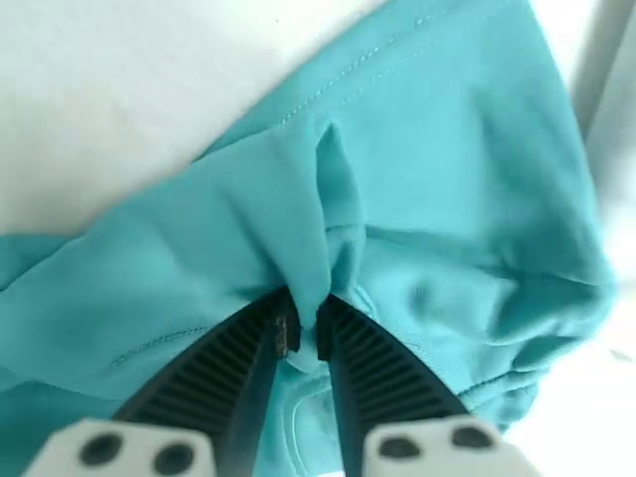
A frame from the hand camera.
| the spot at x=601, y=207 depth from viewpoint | 13.0 cm |
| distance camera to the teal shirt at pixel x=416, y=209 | 13.9 cm |
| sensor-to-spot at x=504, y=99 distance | 12.6 cm |
